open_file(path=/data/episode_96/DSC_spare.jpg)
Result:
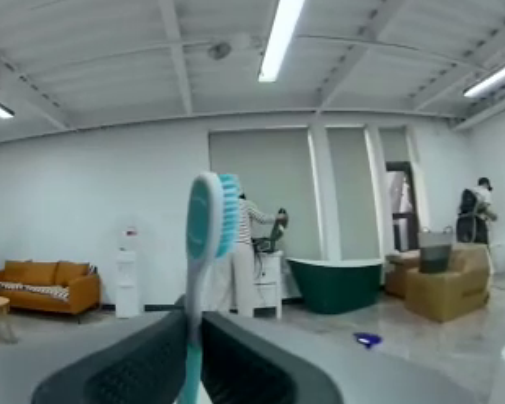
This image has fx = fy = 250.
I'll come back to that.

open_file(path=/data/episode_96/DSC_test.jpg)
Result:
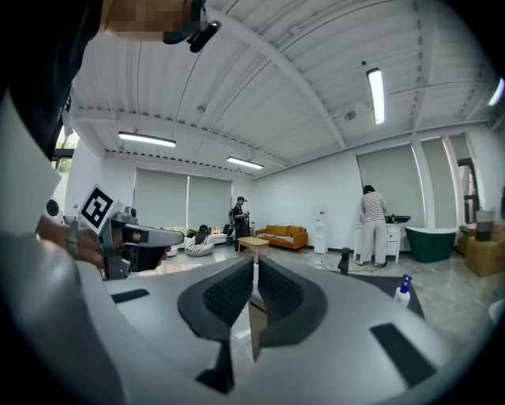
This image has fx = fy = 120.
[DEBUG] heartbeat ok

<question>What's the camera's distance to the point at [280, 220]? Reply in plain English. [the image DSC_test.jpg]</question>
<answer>It's roughly 4.12 metres from the lens.</answer>
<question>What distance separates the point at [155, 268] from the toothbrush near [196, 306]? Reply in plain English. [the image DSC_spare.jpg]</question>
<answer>~3.25 metres</answer>
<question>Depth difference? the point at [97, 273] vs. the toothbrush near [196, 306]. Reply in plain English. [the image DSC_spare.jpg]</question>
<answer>Depth difference is 2.72 metres.</answer>
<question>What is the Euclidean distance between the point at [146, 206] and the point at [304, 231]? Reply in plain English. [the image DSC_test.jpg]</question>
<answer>Around 4.97 metres, point to point.</answer>
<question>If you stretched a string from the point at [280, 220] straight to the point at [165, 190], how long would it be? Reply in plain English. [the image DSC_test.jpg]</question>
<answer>The distance is about 4.06 metres.</answer>
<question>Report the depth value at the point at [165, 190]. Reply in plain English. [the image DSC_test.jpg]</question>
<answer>Approximately 3.36 metres.</answer>
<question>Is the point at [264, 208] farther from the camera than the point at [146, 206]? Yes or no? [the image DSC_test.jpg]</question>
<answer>yes</answer>
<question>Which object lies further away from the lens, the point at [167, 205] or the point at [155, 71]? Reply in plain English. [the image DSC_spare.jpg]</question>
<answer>The point at [167, 205].</answer>
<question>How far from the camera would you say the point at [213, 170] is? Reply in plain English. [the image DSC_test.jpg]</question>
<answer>It's roughly 4.28 metres from the lens.</answer>
